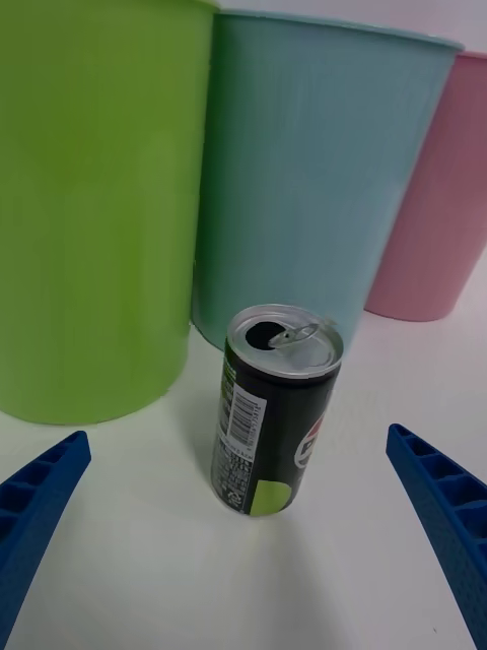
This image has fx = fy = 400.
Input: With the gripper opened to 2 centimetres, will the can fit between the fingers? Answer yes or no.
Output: No.
